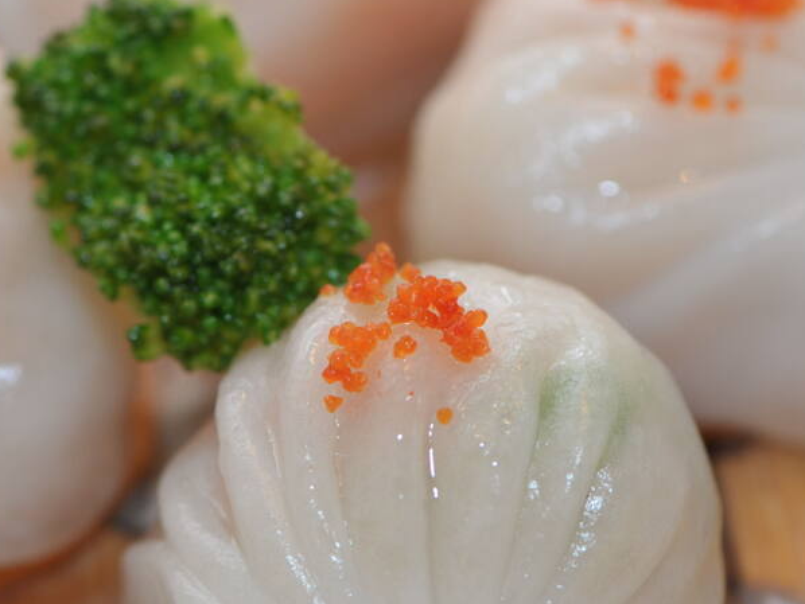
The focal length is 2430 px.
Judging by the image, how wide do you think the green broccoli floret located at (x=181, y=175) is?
2.1 cm
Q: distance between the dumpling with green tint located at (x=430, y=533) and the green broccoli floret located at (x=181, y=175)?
3.5 cm
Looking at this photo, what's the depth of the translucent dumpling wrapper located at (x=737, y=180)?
20.3 cm
